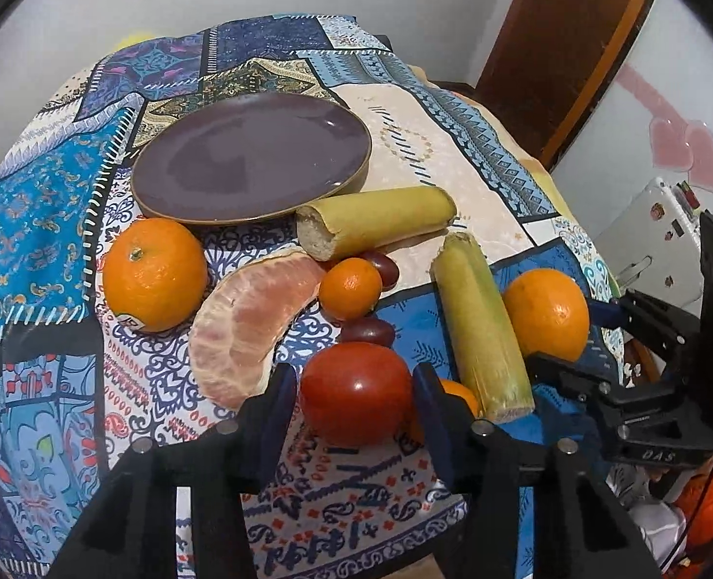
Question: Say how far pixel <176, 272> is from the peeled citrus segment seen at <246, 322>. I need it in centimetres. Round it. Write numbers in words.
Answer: four centimetres

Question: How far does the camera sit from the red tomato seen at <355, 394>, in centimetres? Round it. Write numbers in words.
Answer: ten centimetres

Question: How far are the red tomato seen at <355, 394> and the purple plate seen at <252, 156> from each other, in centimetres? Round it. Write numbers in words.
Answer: twenty centimetres

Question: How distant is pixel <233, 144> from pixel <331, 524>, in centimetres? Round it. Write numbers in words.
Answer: twenty-seven centimetres

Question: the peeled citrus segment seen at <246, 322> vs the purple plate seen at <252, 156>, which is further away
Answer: the purple plate

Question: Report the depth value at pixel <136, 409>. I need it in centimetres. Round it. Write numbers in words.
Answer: eleven centimetres

